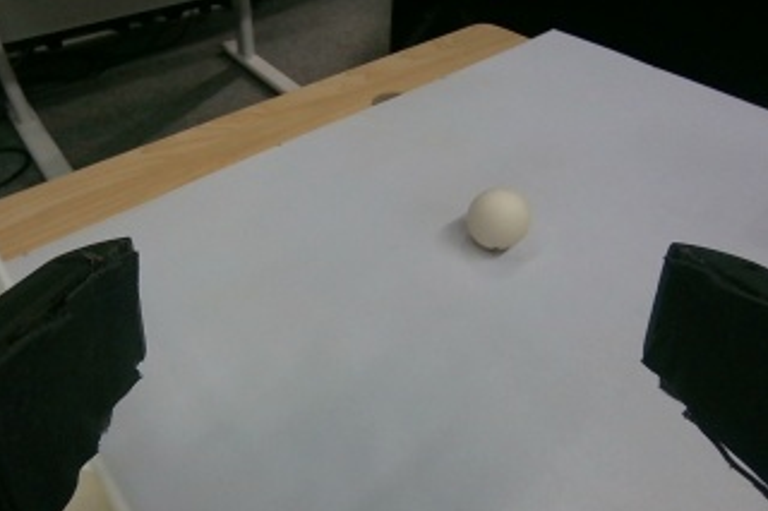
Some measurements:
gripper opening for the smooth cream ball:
38 millimeters
